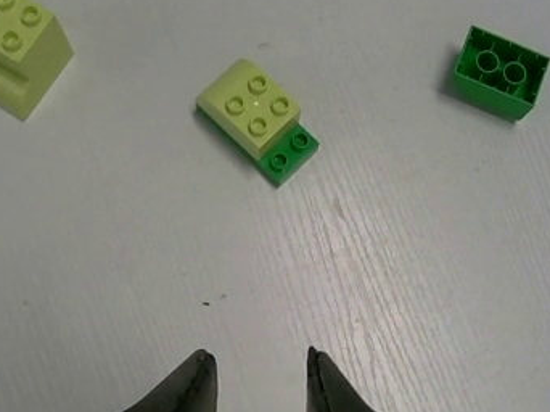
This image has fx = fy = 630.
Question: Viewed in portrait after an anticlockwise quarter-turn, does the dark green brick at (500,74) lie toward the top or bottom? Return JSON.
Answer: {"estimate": "top"}

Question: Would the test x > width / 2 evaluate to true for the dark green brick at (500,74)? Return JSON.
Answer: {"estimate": "yes"}

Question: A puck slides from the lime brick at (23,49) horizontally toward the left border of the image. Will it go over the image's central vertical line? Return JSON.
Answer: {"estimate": "no"}

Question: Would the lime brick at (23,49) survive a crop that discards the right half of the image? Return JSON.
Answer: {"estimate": "yes"}

